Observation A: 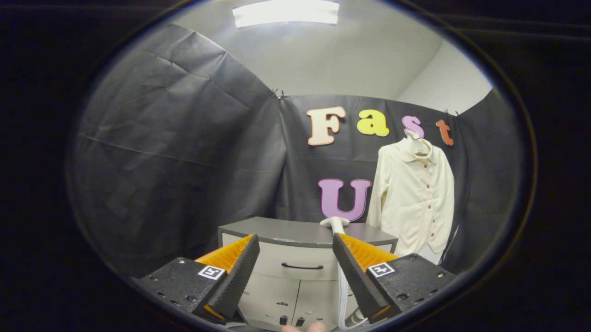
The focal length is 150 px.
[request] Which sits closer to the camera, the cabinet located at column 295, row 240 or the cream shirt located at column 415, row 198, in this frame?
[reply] The closer one is the cabinet.
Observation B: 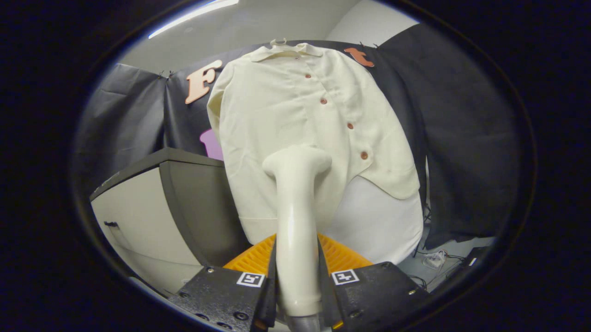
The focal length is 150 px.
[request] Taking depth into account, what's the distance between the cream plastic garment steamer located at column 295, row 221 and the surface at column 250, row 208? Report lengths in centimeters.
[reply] Roughly 15 cm in a straight line.
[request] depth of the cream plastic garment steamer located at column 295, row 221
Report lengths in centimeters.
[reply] Estimated at 12 cm.
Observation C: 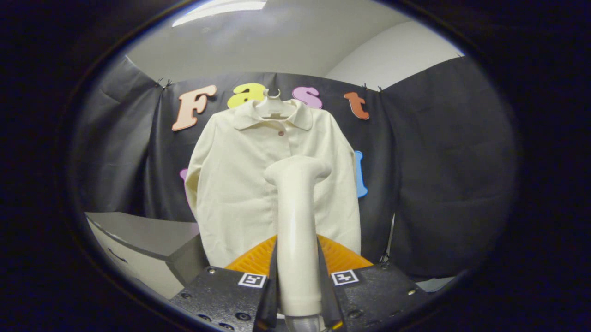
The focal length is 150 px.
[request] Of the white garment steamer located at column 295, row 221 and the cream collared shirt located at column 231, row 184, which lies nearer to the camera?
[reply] The white garment steamer, I think.
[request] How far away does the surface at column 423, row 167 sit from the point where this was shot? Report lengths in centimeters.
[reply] Its depth is about 75 cm.
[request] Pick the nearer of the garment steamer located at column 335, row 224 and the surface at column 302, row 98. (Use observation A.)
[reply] The garment steamer located at column 335, row 224 is the nearer one.
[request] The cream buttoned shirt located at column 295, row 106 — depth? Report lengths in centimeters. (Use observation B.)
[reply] That's 28 cm.
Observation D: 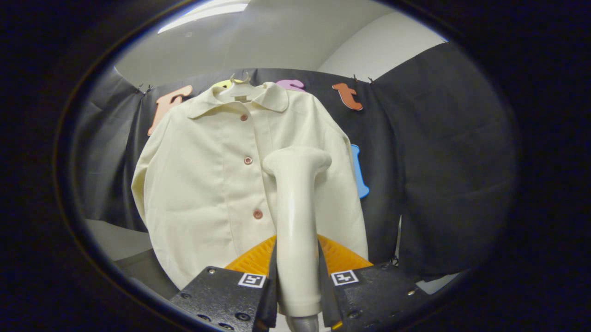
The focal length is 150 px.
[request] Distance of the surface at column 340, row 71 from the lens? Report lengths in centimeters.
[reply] Roughly 147 cm from the viewpoint.
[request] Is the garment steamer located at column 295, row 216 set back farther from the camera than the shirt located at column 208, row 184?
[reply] No.
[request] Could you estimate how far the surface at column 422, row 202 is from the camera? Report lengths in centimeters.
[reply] 64 cm or so.
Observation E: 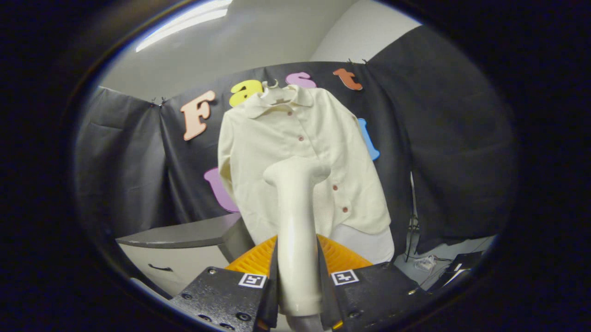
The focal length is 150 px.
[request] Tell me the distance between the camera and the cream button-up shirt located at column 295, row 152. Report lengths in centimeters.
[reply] It's roughly 40 cm from the lens.
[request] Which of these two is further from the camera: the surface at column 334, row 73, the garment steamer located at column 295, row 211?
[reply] The farther one is the surface at column 334, row 73.
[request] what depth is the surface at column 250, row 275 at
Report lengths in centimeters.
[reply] The camera is 6 cm from the surface at column 250, row 275.
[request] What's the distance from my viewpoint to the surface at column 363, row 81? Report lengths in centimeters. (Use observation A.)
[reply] Estimated at 188 cm.
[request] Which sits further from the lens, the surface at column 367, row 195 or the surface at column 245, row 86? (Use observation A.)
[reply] The surface at column 367, row 195, by depth.
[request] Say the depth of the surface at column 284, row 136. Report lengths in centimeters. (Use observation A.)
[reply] Roughly 95 cm.
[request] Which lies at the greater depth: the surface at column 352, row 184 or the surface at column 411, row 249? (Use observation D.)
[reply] The surface at column 411, row 249 is the farther one.
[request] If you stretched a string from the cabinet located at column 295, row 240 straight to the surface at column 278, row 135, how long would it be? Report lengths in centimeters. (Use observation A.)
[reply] Close to 74 cm.
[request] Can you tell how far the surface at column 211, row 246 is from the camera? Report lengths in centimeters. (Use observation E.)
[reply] Depth: 20 cm.
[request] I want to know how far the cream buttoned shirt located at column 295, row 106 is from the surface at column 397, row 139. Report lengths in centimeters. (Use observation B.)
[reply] Roughly 23 cm in a straight line.
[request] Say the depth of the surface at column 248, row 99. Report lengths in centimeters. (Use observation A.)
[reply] Roughly 66 cm.
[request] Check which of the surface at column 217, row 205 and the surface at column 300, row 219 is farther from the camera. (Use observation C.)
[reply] The surface at column 217, row 205 sits farther back.
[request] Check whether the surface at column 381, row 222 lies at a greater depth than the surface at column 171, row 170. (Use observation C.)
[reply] Yes.
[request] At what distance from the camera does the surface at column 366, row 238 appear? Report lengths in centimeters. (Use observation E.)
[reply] Somewhere near 36 cm.
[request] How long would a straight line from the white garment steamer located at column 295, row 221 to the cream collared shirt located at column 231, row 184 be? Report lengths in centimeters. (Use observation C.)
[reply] 24 cm or so.
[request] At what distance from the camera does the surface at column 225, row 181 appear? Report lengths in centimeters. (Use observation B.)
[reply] Roughly 26 cm from the viewpoint.
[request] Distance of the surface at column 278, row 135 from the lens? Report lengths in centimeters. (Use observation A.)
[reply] Approximately 91 cm.
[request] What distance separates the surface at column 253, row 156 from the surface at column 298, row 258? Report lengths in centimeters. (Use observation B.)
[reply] About 21 cm.
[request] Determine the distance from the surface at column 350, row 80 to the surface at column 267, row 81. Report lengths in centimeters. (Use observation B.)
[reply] About 21 cm apart.
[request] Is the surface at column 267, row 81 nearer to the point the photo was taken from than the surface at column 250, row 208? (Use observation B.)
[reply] No.
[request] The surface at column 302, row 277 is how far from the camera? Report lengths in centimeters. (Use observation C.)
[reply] Roughly 8 cm.
